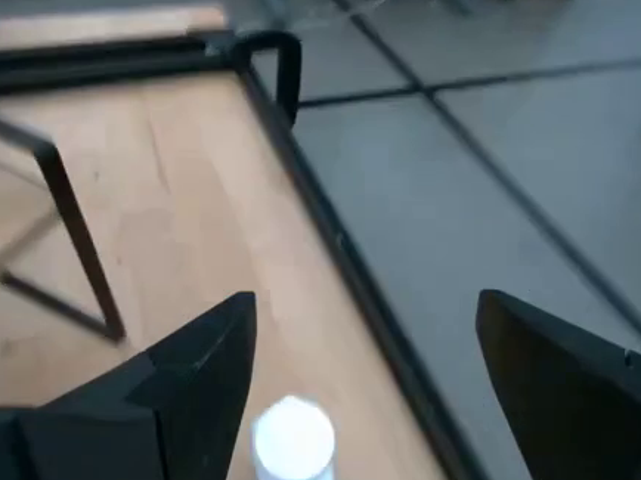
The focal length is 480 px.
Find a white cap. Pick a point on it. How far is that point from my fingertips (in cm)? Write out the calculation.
Where the fingertips would meet: pixel (365, 308), depth ~ 10.9 cm
White cap: pixel (293, 430), depth ~ 23.2 cm
Ahead = object depth - fingertip depth = 23.2 - 10.9 = 12.3 cm
Right of the fingertips ~ -2.3 cm
Down from the fingertips ~ 8.1 cm
Distance = sqrt(ahead**2 + right**2 + down**2) = sqrt(12.3**2 + (-2.3)**2 + 8.1**2) = 14.9 cm
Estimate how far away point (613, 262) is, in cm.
162.1
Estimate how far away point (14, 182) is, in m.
0.24
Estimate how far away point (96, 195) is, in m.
0.43
